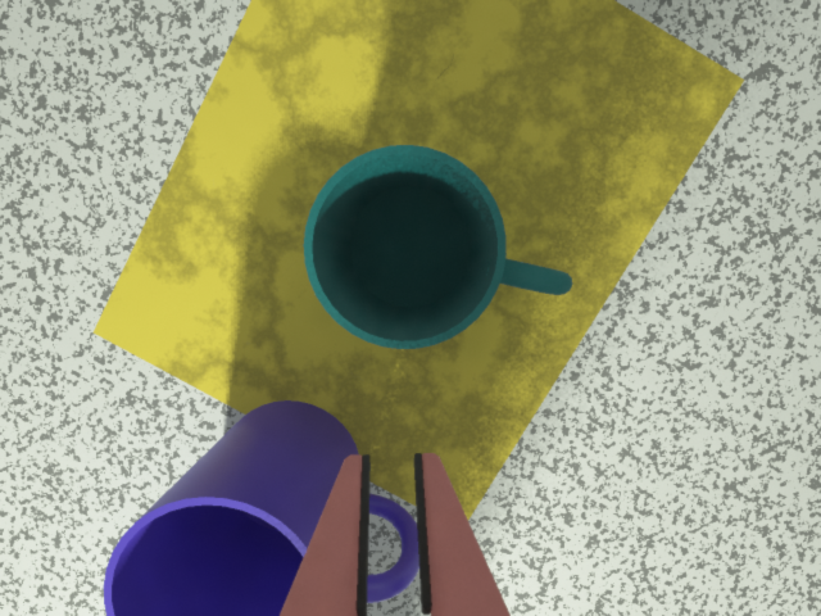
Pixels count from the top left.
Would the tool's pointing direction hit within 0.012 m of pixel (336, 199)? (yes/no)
No
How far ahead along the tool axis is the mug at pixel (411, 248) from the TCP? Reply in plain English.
Counting only the direction the gripper points, the mug at pixel (411, 248) is ahead of the jaw tips by 0.150 m.
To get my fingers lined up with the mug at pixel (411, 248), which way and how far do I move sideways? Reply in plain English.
Centering the tool tip on the mug at pixel (411, 248) calls for a sideways translation of 0.011 m to the right.
